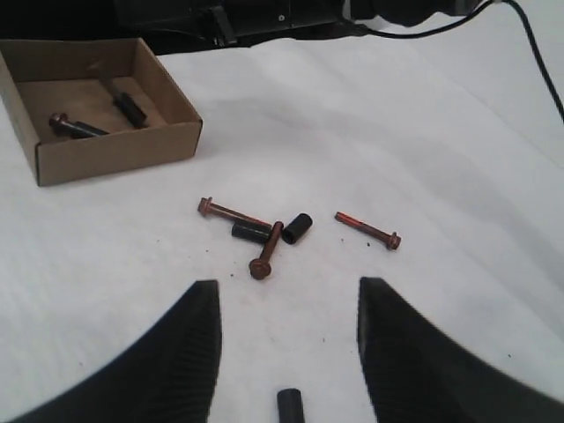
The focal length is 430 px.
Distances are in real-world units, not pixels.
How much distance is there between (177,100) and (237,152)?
8.8 cm

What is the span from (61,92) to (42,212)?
16.8 centimetres

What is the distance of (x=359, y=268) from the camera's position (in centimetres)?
43.6

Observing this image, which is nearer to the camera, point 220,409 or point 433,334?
point 433,334

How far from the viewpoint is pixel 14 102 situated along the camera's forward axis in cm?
38.2

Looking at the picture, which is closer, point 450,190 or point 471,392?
point 471,392

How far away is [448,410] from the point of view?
6.2 cm

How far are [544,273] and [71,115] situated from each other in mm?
563

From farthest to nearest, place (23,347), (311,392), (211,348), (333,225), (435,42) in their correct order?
(435,42) → (333,225) → (311,392) → (23,347) → (211,348)

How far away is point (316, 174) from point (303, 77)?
0.223 m

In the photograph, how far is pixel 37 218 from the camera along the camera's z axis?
0.359m

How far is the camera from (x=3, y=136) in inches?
15.97

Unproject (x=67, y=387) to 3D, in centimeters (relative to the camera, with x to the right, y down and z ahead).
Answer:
(-13.8, 12.5, 28.2)

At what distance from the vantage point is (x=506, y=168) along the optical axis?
2.225ft

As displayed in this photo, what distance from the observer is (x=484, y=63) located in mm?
796

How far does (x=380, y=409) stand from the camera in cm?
9.9

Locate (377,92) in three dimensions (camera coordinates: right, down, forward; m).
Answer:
(0.157, -0.166, 0.721)

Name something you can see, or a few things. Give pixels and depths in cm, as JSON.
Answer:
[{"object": "loose sleeve", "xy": [291, 407], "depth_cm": 30.3}]
